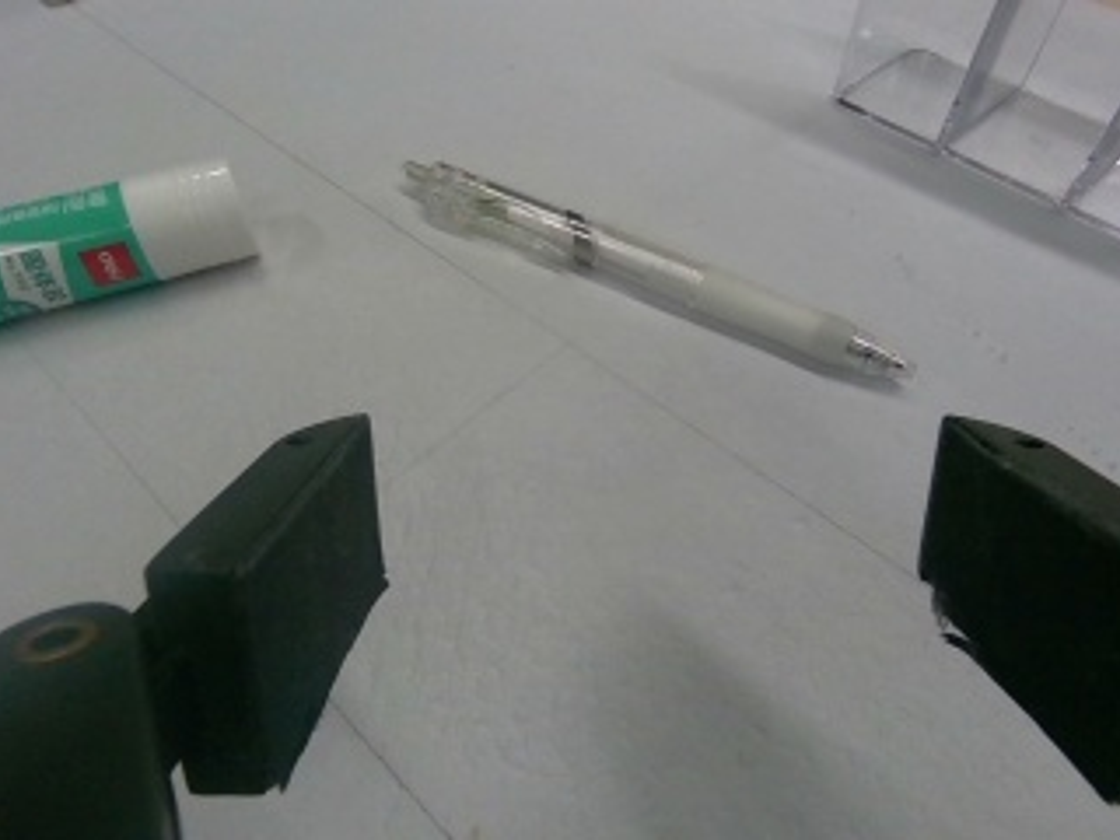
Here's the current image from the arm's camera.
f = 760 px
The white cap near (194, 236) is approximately 24 mm in width.
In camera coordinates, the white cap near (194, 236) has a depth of 186 mm.
